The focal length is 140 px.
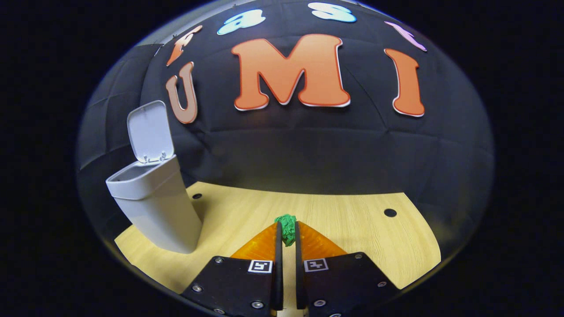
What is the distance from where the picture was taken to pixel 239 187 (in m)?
0.604

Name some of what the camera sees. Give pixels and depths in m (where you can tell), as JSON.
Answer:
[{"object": "paper", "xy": [287, 228], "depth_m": 0.129}, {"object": "tabletop", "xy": [352, 220], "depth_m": 0.364}, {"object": "bin", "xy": [154, 207]}]

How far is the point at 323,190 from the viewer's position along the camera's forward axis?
510mm

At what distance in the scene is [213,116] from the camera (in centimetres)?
45.3

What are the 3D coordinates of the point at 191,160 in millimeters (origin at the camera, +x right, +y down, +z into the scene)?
(-444, -8, 588)

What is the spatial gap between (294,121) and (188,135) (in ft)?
1.541

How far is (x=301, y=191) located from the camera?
1.751 ft

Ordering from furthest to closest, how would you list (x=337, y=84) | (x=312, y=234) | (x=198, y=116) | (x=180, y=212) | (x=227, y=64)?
(x=198, y=116), (x=227, y=64), (x=337, y=84), (x=180, y=212), (x=312, y=234)

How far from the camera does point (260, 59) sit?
1.075ft

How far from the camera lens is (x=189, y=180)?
2.092 feet

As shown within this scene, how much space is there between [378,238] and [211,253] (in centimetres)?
45.4

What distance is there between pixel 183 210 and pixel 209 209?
169mm

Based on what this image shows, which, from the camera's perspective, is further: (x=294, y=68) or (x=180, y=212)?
(x=294, y=68)

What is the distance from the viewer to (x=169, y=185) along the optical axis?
260 millimetres

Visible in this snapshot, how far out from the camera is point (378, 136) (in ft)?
1.183

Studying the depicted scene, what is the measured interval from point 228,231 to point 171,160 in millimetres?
280

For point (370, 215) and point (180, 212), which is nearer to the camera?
point (180, 212)

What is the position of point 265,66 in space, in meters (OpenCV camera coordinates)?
(-0.051, -0.332, 0.335)
